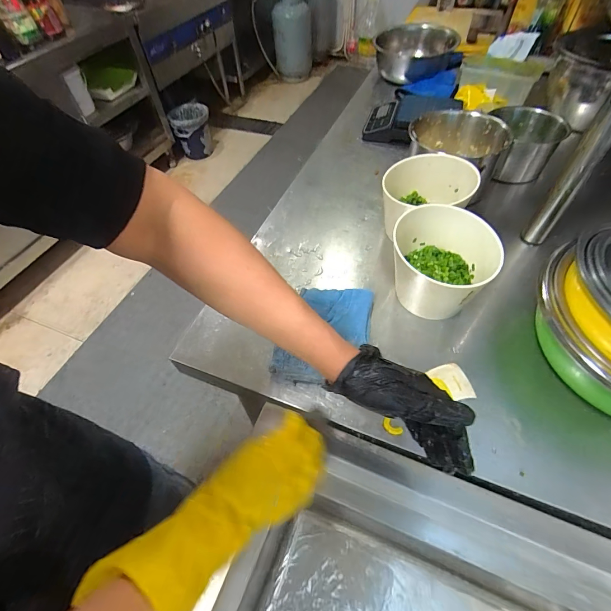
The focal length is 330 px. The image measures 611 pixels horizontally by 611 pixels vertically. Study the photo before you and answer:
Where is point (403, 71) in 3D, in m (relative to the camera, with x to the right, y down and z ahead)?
(0.278, -0.662, 0.943)

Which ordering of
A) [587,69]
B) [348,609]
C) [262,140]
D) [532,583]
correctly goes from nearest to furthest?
[532,583]
[348,609]
[587,69]
[262,140]

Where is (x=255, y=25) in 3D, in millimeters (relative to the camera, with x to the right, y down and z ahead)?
(-334, -1868, 2222)

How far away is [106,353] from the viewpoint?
4.493 ft

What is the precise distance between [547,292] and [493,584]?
0.43m

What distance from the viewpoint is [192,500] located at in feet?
1.02

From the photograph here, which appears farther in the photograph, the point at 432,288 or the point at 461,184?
the point at 461,184

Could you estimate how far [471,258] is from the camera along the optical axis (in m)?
0.49

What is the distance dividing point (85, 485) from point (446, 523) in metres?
0.45

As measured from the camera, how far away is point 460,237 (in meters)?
0.49

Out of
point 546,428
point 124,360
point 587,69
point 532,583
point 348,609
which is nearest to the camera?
point 532,583

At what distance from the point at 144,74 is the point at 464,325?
6.921ft

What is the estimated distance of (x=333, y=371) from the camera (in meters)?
0.30

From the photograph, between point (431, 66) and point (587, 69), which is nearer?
point (587, 69)

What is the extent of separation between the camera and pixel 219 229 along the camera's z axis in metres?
0.28

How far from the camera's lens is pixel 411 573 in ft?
1.66

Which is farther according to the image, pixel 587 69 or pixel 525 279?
pixel 587 69

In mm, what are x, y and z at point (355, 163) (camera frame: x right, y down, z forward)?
(115, -331, 776)

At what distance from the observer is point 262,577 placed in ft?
1.68

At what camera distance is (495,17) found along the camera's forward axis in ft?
4.42

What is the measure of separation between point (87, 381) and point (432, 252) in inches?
52.68

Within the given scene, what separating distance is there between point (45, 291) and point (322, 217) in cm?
161.7

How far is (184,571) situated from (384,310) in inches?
15.54
